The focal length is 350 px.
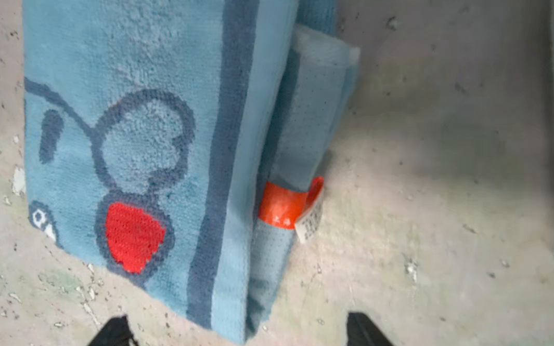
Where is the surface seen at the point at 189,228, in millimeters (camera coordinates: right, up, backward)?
(-35, -20, -136)

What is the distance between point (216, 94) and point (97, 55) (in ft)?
0.163

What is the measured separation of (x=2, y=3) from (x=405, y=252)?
232 millimetres

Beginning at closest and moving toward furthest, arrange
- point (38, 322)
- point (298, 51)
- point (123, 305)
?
point (298, 51), point (123, 305), point (38, 322)

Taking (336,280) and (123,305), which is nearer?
(336,280)

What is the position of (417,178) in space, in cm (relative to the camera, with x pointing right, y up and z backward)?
(5.2, -0.1, -14.4)

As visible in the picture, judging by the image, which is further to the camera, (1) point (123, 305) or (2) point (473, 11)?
(1) point (123, 305)

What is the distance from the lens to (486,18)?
123mm

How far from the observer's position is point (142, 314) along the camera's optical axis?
0.200 m

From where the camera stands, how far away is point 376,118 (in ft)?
0.461

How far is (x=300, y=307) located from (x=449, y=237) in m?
0.070

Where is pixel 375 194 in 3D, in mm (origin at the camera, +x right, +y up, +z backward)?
(38, -7, -149)

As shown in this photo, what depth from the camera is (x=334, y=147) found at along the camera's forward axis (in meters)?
0.147

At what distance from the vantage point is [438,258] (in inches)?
5.94

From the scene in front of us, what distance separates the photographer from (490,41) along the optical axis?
0.125m

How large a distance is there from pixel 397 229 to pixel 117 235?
11.6 centimetres

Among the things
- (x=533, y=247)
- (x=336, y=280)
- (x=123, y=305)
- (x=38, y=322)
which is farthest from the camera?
(x=38, y=322)

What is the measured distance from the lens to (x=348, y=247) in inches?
6.24

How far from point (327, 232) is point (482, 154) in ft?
0.209

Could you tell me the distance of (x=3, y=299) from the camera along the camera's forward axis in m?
0.231

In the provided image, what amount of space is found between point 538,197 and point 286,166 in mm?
87

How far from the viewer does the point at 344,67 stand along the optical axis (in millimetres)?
116

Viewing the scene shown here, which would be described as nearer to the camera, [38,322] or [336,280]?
[336,280]
